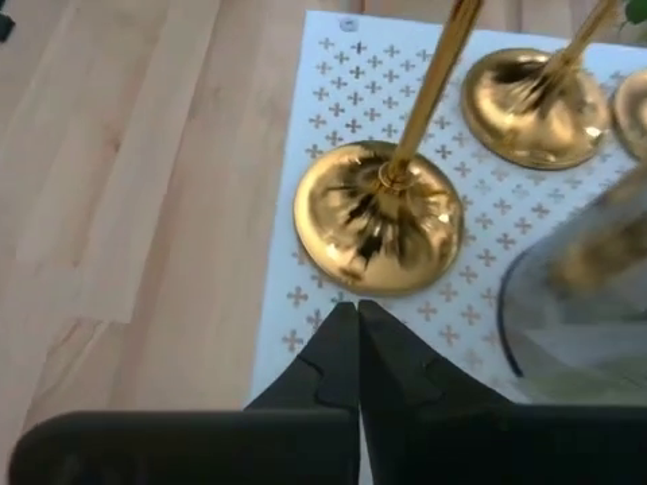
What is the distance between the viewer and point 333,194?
0.546ft

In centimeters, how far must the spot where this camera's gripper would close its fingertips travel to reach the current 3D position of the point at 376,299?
5.4

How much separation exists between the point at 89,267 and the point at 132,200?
58mm

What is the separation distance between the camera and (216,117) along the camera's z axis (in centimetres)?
35.9

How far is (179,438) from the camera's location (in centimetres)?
3.5

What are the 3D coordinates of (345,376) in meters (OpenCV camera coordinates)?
(0.003, 0.021, 0.067)

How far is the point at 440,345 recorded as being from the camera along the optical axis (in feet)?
0.512

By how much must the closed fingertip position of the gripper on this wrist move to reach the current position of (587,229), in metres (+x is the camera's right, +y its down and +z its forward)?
(0.062, -0.023, 0.009)

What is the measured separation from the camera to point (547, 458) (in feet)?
0.117

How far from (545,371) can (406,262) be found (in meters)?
0.056

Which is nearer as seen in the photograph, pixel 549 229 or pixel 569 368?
pixel 569 368

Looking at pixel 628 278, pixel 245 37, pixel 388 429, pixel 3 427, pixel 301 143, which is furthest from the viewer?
pixel 245 37

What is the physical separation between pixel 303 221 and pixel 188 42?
306mm

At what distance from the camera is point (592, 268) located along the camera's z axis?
0.367 ft

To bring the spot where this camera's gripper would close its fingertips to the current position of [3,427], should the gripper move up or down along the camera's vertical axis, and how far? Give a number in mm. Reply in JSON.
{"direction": "down", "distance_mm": 92}

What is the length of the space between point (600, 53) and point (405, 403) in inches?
9.27

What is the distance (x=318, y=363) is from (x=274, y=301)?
0.087 m

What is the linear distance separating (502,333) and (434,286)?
0.095 ft

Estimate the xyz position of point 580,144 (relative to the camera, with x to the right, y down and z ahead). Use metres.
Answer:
(0.110, -0.042, 0.189)

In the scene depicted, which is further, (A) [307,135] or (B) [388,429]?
(A) [307,135]

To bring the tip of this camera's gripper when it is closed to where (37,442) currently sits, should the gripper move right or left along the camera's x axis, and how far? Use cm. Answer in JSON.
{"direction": "left", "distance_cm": 3.2}

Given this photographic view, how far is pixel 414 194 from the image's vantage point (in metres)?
0.165

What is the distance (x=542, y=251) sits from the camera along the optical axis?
14.3cm

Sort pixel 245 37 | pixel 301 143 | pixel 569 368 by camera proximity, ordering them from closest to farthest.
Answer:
pixel 569 368
pixel 301 143
pixel 245 37

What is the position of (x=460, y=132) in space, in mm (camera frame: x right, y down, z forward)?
(61, -49, 195)

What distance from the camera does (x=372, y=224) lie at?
16.0cm
